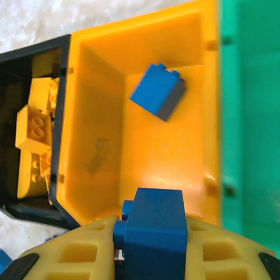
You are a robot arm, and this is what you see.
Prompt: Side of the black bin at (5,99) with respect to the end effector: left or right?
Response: left

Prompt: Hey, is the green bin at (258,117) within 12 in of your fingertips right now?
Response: yes

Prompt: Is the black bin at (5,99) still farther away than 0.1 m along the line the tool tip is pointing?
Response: yes

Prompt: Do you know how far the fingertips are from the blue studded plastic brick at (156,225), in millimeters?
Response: about 27 mm

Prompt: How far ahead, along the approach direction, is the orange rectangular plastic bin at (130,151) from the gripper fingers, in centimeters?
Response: about 14.4 cm

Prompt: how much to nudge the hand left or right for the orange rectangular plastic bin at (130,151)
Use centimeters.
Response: left: 1.2 cm

